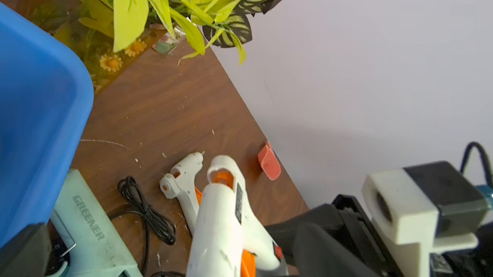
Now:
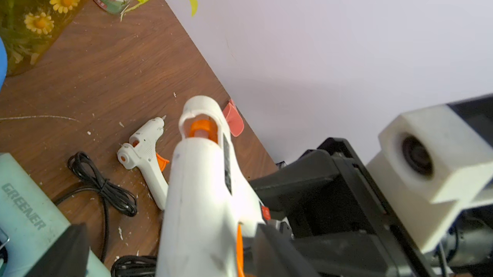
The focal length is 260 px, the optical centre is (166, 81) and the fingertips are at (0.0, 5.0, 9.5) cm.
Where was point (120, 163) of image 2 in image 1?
[162, 192]
